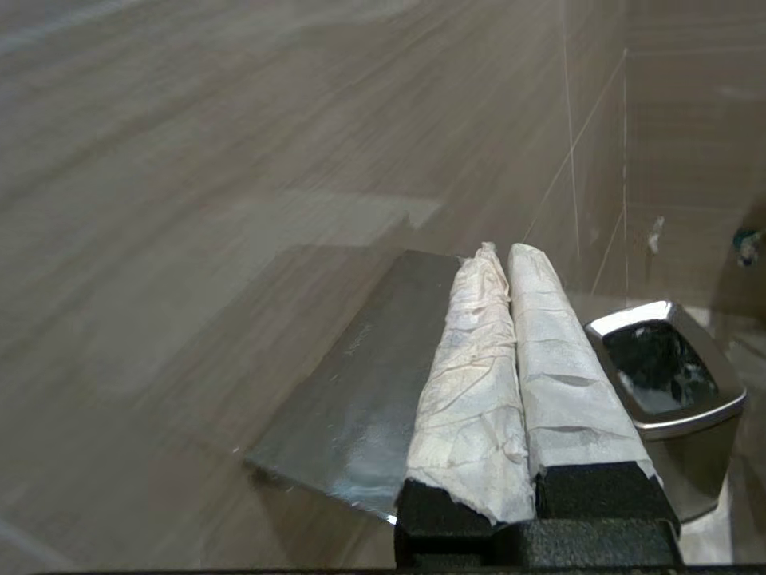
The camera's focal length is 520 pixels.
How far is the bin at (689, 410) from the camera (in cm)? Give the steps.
Real size: about 27.2 cm
Endpoints: (638, 307), (723, 479)
Size in the image = sqrt((723 - 638)^2 + (479 - 307)^2) = 192 px
Depth = focal length * real size / size in the image = 520 * 27.2 / 192 = 73.7 cm
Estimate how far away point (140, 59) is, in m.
0.176
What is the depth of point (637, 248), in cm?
112.3
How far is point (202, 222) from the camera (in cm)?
20.7
